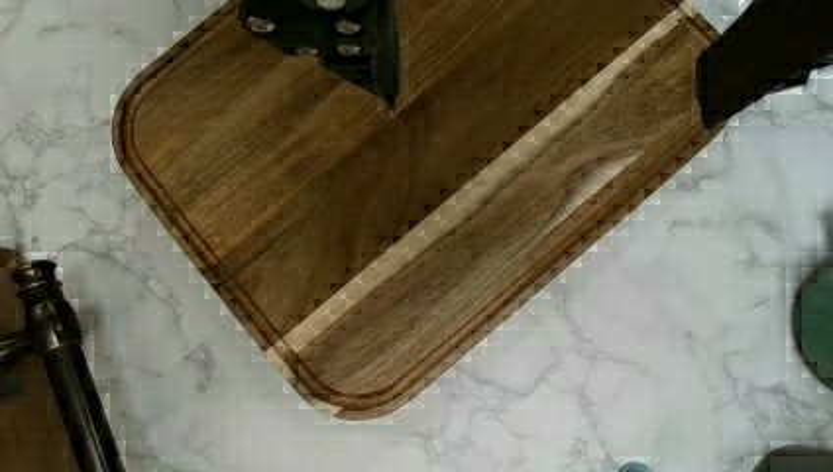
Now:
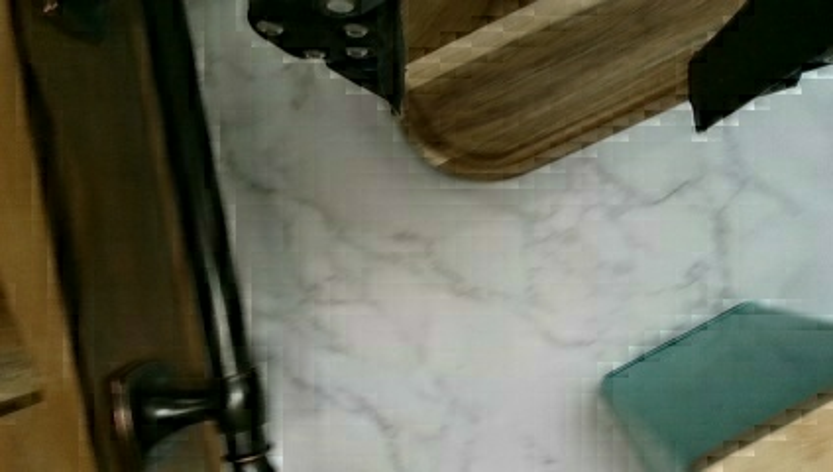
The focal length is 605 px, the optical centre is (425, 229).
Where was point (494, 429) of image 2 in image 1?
out of view
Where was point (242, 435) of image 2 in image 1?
out of view
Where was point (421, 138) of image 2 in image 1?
[314, 393]
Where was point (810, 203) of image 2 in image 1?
[654, 362]
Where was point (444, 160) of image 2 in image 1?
[338, 409]
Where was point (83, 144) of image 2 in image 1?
out of view
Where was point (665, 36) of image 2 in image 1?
[492, 259]
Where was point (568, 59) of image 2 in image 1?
[420, 296]
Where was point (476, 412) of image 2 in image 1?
out of view
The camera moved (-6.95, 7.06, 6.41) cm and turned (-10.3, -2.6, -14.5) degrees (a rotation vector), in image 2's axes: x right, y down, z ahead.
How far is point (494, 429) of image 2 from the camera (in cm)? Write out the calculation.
Match in image 1: out of view, so can't triangulate
Depth by eye ≈ 37.2 cm
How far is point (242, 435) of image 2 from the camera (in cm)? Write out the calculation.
Match in image 1: out of view, so can't triangulate
Depth by eye ≈ 29.7 cm
